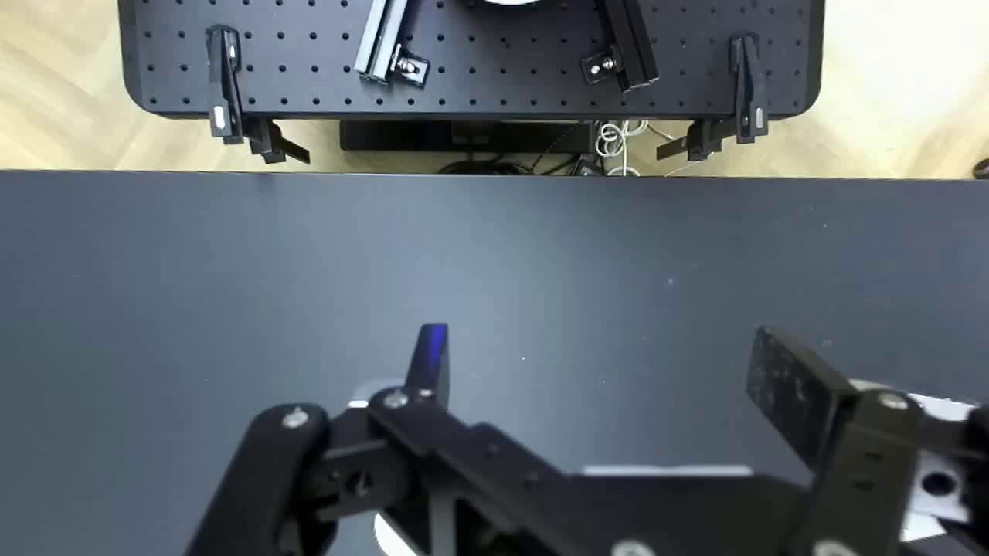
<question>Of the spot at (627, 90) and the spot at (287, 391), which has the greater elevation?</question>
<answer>The spot at (627, 90) is higher.</answer>
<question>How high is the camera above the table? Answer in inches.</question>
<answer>The camera is at 25.1 inches.</answer>
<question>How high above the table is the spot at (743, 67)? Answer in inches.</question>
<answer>Its height is 1.3 inches.</answer>
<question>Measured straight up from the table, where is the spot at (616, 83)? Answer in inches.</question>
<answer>It's 0.6 inches up.</answer>
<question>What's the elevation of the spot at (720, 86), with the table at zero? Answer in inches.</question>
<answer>Its height is 0.8 inches.</answer>
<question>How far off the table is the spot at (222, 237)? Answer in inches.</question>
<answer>It's 0.0 inches up.</answer>
